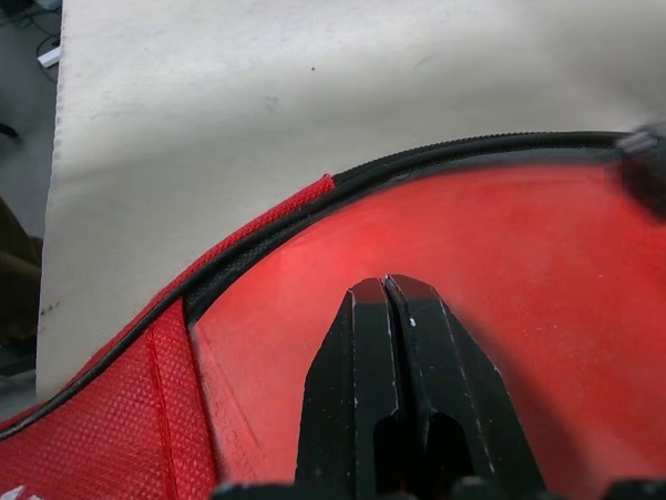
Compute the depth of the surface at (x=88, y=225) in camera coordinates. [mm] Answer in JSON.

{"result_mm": 153}

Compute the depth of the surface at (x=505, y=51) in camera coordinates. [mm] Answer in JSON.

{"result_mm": 166}

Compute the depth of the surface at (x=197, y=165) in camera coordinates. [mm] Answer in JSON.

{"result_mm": 160}

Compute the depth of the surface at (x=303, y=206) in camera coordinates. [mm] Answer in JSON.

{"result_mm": 126}

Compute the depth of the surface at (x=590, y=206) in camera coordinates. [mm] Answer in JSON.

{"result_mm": 116}

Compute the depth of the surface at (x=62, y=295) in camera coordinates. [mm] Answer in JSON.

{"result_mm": 139}

